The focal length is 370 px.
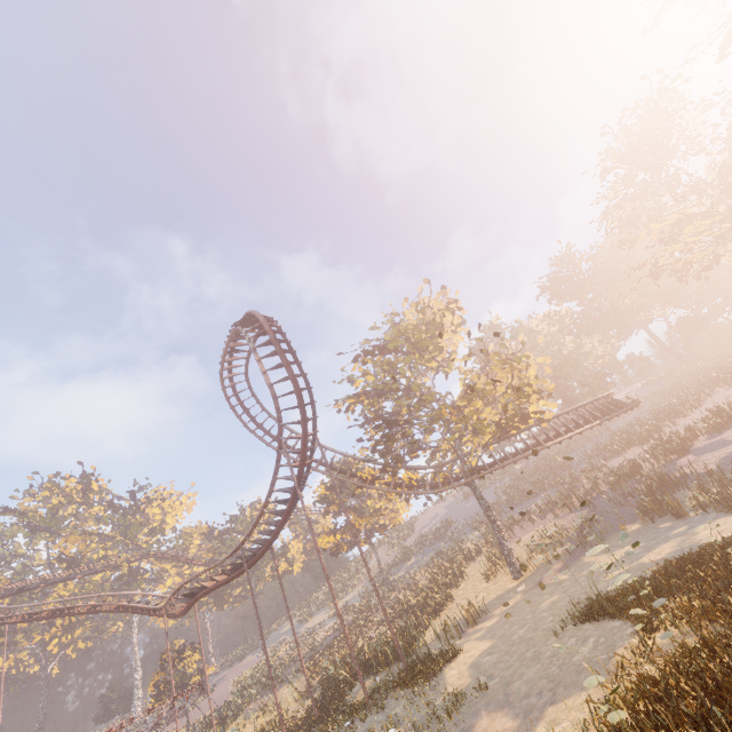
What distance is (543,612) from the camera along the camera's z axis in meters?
14.5

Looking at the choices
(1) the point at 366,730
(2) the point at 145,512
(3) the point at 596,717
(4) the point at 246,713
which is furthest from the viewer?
(2) the point at 145,512

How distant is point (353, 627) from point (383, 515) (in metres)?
12.1

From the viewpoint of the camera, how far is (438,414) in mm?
23281

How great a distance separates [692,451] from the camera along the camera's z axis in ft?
81.1

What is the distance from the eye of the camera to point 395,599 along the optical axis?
36844 mm

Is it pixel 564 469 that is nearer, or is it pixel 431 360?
pixel 431 360

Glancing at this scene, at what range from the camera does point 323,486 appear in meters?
42.7

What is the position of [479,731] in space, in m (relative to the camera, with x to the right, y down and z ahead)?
(2.86, 9.20, 9.21)

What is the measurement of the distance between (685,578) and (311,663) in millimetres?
33044

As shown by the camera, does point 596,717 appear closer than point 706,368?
Yes

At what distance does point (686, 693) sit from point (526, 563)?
848 inches

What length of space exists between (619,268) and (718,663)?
286 ft

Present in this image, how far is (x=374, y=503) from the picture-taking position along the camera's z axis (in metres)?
46.2

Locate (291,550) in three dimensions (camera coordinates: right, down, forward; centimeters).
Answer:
(-1254, 3091, 6125)

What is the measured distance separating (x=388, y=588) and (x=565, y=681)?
1522 inches

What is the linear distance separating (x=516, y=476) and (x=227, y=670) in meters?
52.7

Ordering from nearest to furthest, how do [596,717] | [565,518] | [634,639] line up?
[596,717]
[634,639]
[565,518]

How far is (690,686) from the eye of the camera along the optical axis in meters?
5.45

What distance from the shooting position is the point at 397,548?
5903cm

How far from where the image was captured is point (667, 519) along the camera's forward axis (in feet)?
61.3

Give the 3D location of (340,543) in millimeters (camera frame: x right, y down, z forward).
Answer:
(-2929, 20242, 41656)

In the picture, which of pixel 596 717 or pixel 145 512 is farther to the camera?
pixel 145 512
